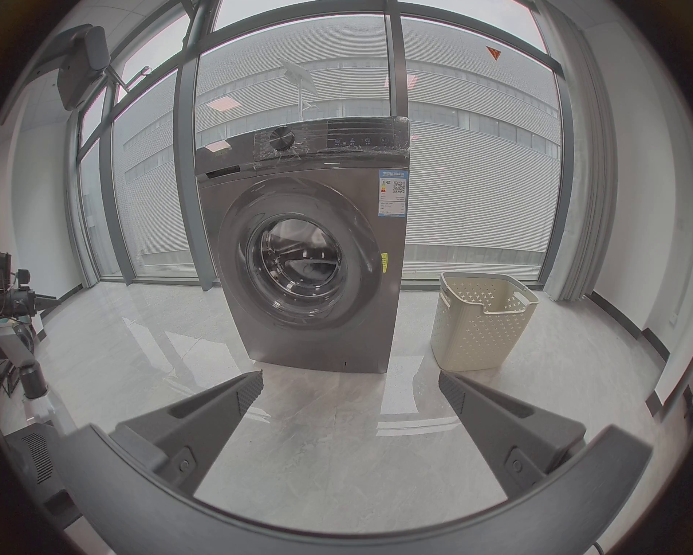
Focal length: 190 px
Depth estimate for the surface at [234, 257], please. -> The surface at [234, 257] has a depth from the camera of 529 mm.
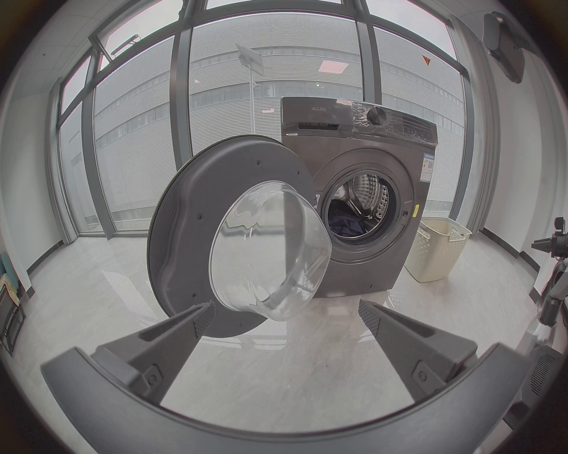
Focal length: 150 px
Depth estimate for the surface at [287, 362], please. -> The surface at [287, 362] has a depth from the camera of 460 mm.
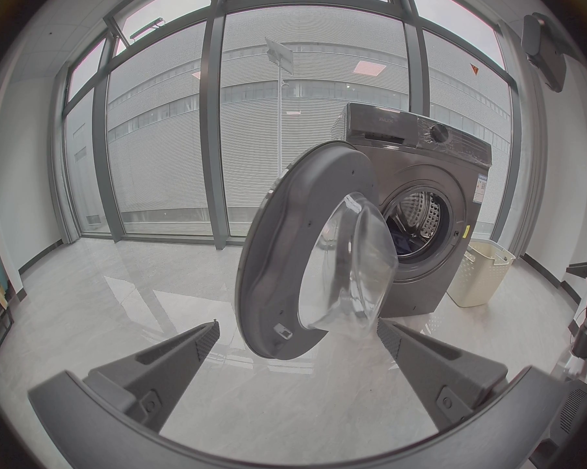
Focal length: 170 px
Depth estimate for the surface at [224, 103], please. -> The surface at [224, 103] has a depth from the camera of 993 mm.
